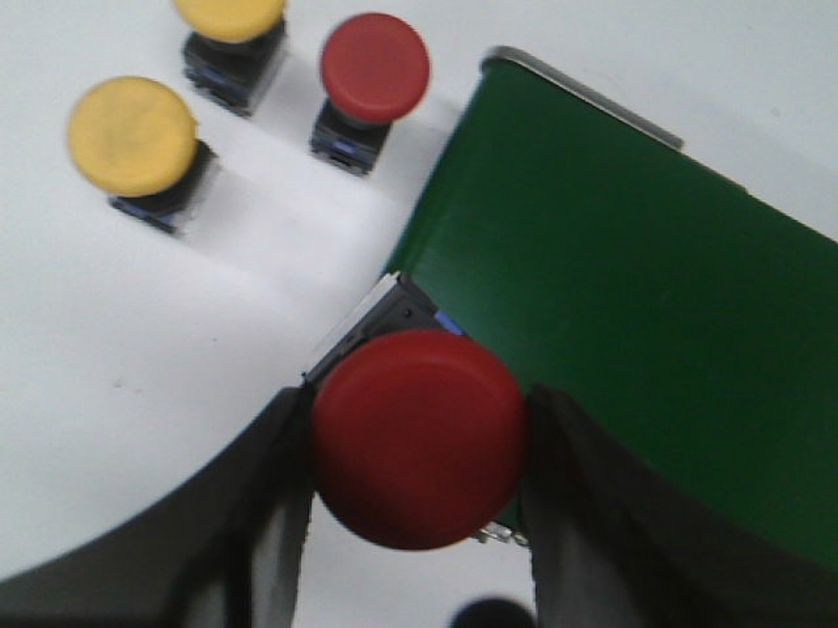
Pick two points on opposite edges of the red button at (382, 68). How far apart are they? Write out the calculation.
Real size ≈ 3.7 cm
Endpoints: (321, 68), (428, 68)
Size in the image = 428 - 321 = 107 px
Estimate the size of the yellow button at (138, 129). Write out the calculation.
Real size ≈ 3.8 cm
Endpoints: (89, 179), (174, 94)
Size in the image = sqrt((174 - 89)^2 + (179 - 94)^2) = 120 px
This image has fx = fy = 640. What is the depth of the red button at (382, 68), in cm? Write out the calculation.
Depth = focal length * real size / size in the image = 640 * 3.7 / 107 = 22.1 cm
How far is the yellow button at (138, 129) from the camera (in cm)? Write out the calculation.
Depth = focal length * real size / size in the image = 640 * 3.8 / 120 = 20.3 cm
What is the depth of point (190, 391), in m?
0.271
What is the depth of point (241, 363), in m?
0.276
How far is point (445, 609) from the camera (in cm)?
28.5
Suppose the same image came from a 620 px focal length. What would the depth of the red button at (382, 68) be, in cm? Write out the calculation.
Depth = focal length * real size / size in the image = 620 * 3.7 / 107 = 21.4 cm
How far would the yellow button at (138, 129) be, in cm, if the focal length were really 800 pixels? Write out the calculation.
Depth = focal length * real size / size in the image = 800 * 3.8 / 120 = 25.3 cm
